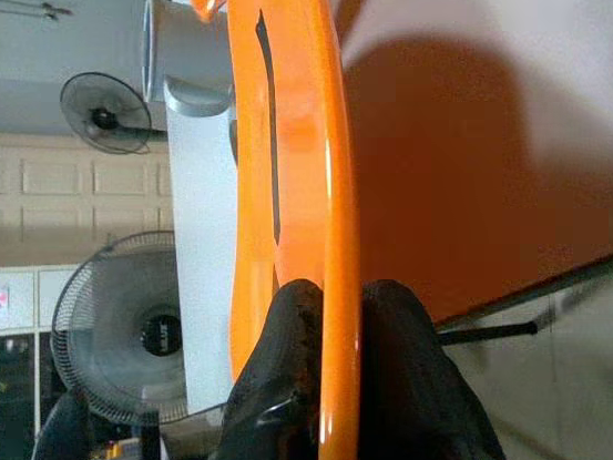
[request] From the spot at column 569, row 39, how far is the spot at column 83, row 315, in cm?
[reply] The Euclidean distance from the spot at column 569, row 39 to the spot at column 83, row 315 measures 97.3 cm.
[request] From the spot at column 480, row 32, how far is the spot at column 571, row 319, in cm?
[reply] The Euclidean distance from the spot at column 480, row 32 to the spot at column 571, row 319 measures 83.8 cm.
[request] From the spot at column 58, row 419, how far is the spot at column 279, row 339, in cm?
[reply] The Euclidean distance from the spot at column 58, row 419 to the spot at column 279, row 339 measures 25.8 cm.
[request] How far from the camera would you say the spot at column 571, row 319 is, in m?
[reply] The camera sees the spot at column 571, row 319 at a depth of 0.832 m.
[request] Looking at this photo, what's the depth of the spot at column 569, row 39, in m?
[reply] The spot at column 569, row 39 is at a depth of 0.120 m.
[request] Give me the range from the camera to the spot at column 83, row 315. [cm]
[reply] The camera sees the spot at column 83, row 315 at a depth of 90.4 cm.
